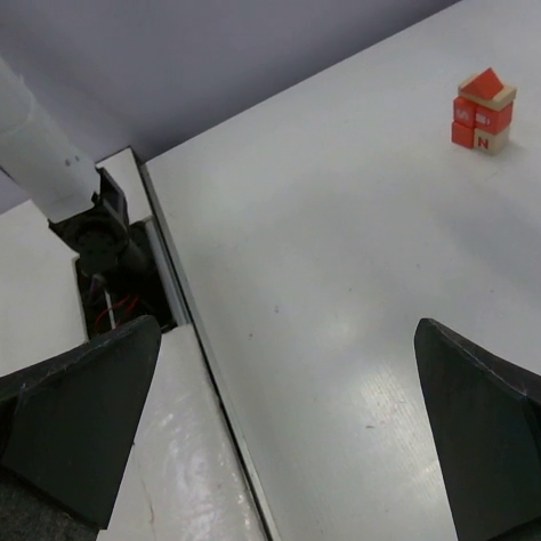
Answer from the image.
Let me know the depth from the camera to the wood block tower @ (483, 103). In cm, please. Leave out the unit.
50.3
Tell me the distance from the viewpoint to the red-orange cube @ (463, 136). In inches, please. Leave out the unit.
21.9
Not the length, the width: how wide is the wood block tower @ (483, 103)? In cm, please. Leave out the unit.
6.5
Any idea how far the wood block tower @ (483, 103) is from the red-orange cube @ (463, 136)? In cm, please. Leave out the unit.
5.7
